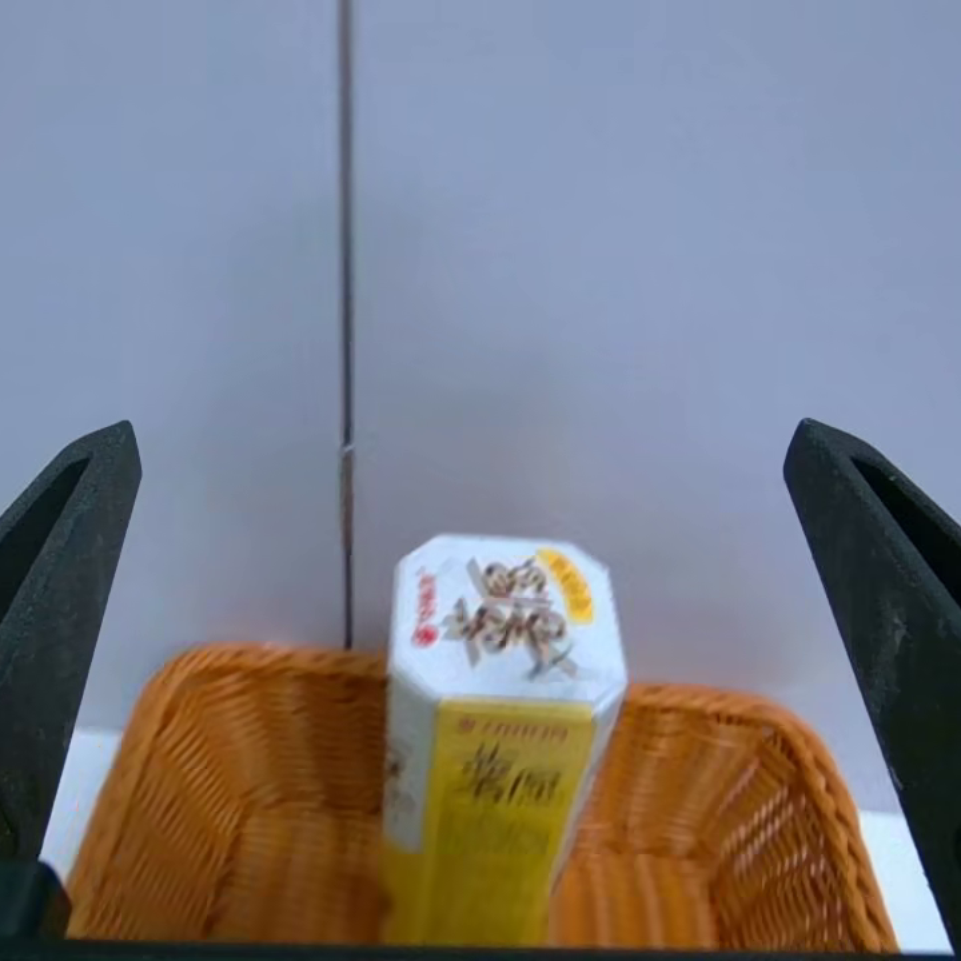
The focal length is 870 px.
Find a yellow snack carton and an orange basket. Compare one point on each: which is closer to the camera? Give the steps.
Yellow snack carton: pixel (505, 631), depth ≈ 23.1 cm
Orange basket: pixel (718, 865), depth ≈ 39.8 cm
Comparison: 23.1 < 39.8
Closer to the camera: yellow snack carton
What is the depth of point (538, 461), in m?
0.334
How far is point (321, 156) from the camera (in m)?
0.269
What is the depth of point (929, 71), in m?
0.238
